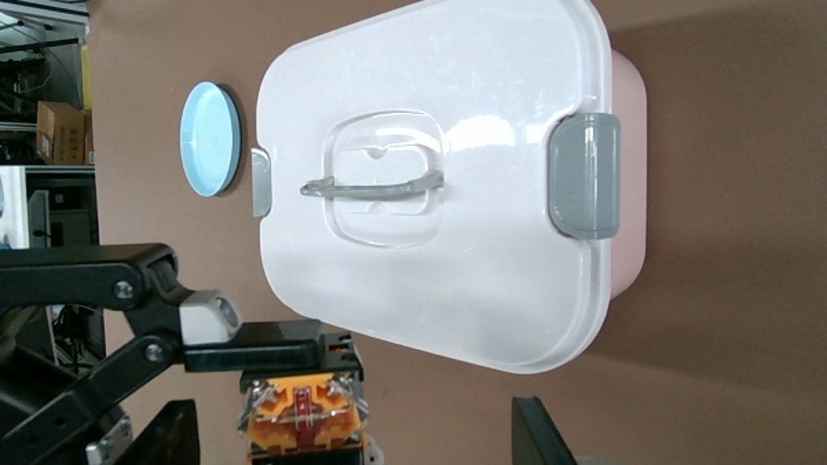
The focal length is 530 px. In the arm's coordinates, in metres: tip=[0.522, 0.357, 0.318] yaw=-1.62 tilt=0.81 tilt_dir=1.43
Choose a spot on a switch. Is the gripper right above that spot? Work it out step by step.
Switch: pixel (304, 412)
Spot straight below the gripper: (354, 407)
Gap right in the picture ≈ -0.010 m
Gap up in the picture ≈ 0.000 m
Picture right, in the arm's axes = (cos(yaw), sin(yaw)) = (cos(-1.62), sin(-1.62)) = (-0.049, -0.999)
Picture up, in the arm's axes = (-sin(yaw), cos(yaw)) = (0.999, -0.049)
Move = gap right × picture right + gap up × picture up = -0.010 × (-0.049, -0.999) + 0.000 × (0.999, -0.049) = (0.000, 0.010) m
New position = tip + move = (0.522, 0.357) + (0.000, 0.010) = (0.522, 0.367) m
Distance to move = √(0.000² + 0.010²) = 0.010 m
Lined up (within 0.02 m)? 0.010 < 0.02, so yes
